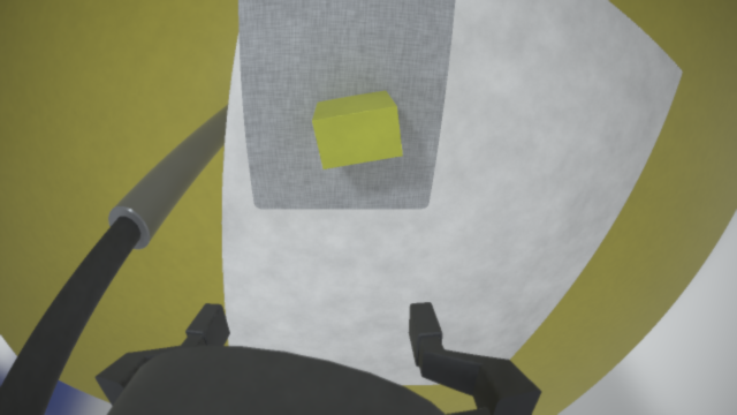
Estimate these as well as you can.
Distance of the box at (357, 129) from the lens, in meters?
0.324 m or so.
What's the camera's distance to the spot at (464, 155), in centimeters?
Roughly 44.4 cm from the viewpoint.
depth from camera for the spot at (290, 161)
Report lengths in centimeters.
Roughly 42.8 cm from the viewpoint.
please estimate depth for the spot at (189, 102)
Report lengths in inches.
Close to 45.5 in.
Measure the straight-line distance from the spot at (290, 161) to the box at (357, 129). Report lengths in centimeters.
Close to 14.2 cm.
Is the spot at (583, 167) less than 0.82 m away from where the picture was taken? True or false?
True
